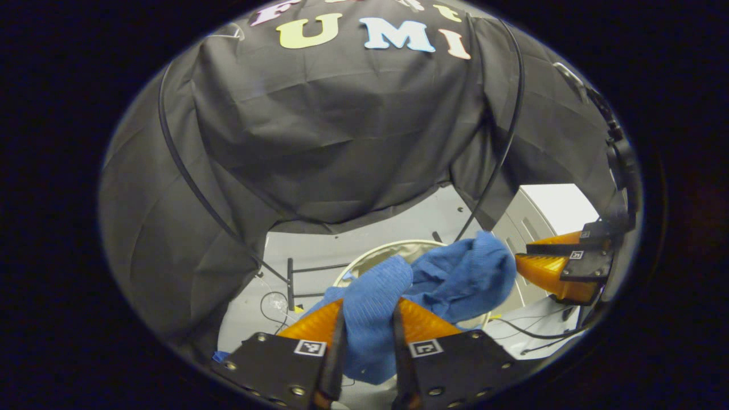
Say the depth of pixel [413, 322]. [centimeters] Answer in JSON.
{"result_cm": 8.8}
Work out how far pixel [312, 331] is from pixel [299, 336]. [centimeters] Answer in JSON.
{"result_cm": 1.0}
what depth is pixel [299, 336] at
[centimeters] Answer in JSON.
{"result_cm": 7.0}
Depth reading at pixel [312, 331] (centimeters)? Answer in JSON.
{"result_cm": 7.8}
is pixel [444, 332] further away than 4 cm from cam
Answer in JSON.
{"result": true}
